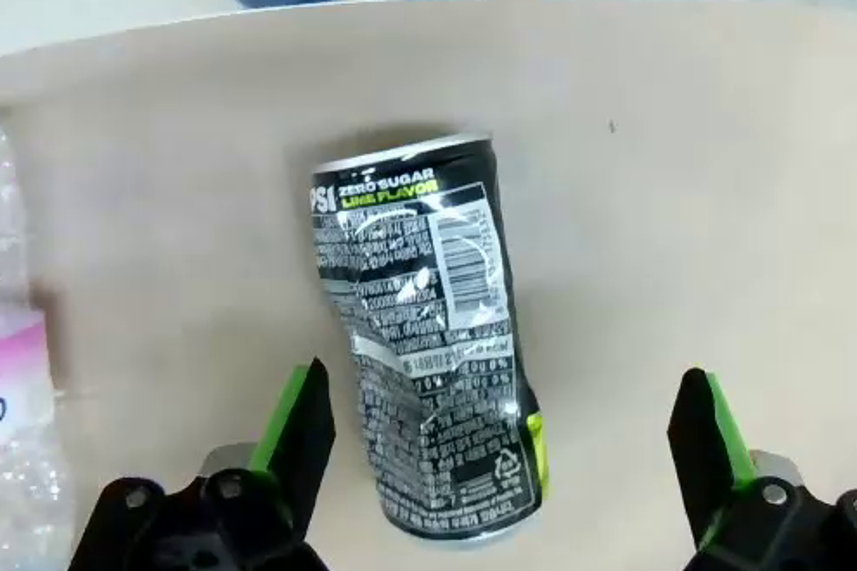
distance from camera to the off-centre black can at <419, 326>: 16 cm
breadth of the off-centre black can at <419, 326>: 5 cm
